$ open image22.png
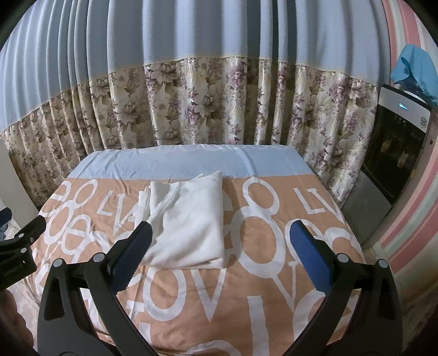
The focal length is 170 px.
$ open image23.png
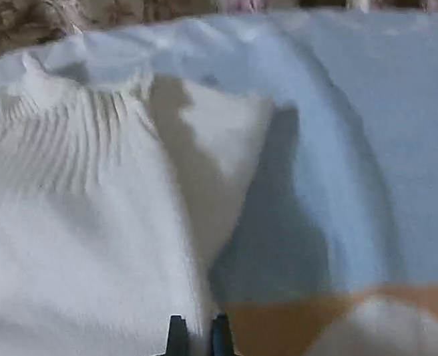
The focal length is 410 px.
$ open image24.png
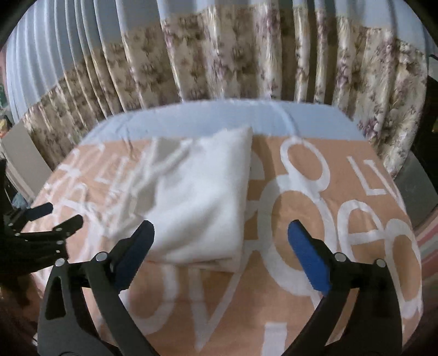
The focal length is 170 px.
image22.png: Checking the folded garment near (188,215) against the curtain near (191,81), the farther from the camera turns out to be the curtain.
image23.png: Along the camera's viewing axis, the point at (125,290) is 14.2 centimeters out.
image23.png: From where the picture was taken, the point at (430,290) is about 14.3 centimeters away.
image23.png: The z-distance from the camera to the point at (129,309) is 13.8 centimeters.
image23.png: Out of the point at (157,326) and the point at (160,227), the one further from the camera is the point at (160,227).
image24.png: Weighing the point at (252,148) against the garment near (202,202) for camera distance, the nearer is the garment near (202,202).
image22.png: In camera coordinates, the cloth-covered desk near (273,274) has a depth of 27.8 centimeters.
